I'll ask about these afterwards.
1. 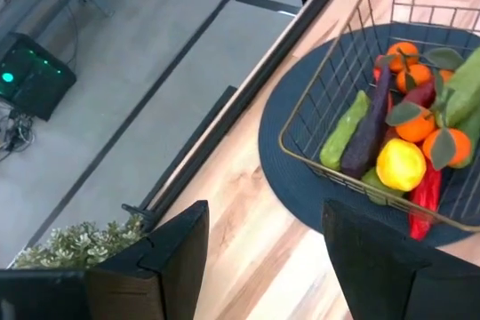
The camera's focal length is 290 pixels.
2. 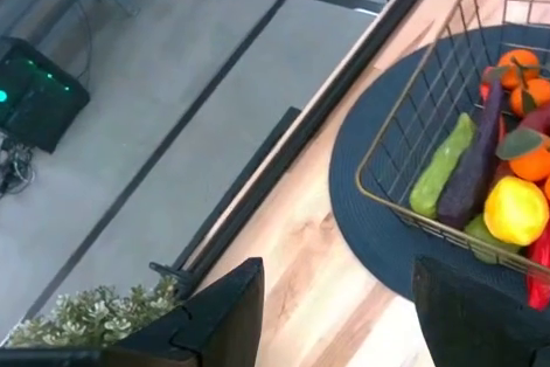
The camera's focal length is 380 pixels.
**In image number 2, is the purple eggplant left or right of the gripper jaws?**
Right.

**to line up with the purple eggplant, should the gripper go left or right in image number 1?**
Right.

